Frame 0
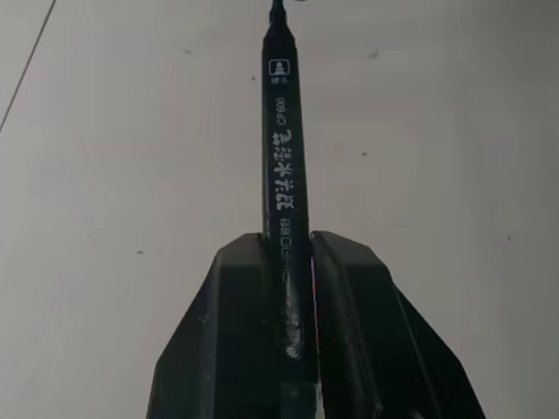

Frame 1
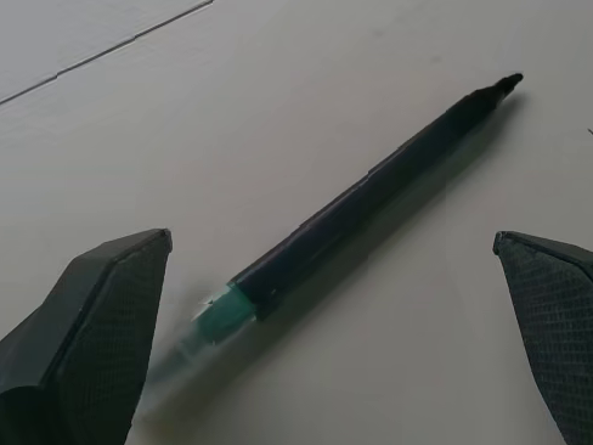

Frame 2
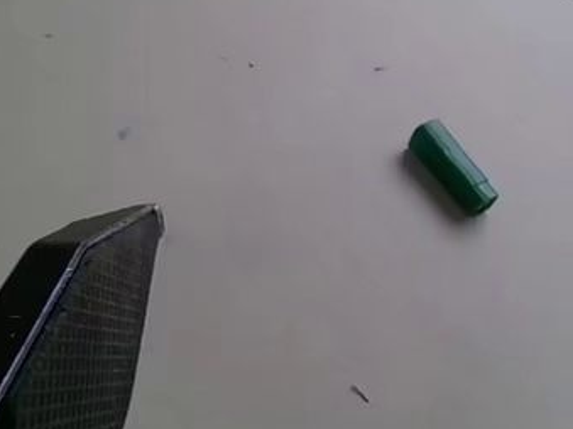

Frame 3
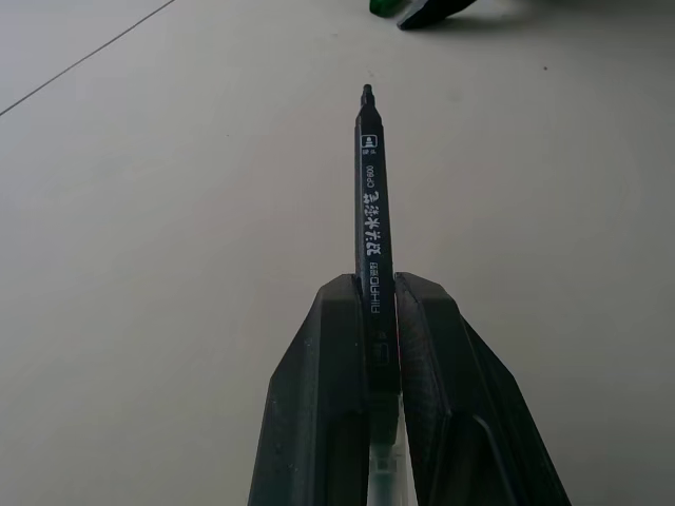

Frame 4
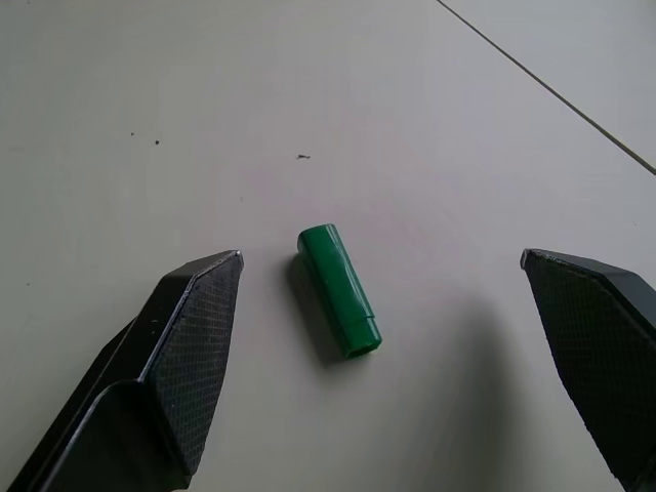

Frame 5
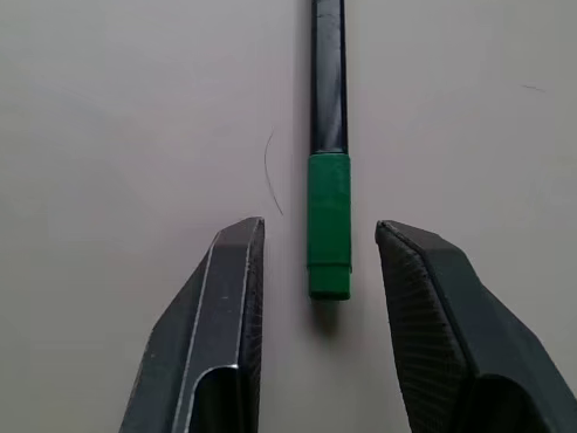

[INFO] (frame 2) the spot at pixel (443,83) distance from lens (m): 0.235
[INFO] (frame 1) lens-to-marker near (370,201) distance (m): 0.114
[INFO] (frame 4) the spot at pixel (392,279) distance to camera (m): 0.116
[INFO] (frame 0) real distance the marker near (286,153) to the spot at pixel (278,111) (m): 0.011
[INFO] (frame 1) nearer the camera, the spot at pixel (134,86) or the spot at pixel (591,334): spot at pixel (591,334)
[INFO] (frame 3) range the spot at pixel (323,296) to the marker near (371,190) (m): 0.036
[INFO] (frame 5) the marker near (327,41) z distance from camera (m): 0.111
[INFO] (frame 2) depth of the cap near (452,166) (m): 0.205
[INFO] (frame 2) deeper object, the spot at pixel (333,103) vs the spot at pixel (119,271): spot at pixel (333,103)
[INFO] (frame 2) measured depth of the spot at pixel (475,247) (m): 0.198
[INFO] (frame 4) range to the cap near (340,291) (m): 0.100
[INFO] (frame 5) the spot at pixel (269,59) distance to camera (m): 0.119
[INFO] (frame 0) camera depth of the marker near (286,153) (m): 0.106
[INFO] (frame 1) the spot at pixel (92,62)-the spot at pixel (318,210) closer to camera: spot at pixel (318,210)
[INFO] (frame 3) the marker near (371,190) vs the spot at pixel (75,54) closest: marker near (371,190)
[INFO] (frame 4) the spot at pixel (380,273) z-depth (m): 0.117
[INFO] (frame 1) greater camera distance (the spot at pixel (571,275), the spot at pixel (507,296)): spot at pixel (507,296)
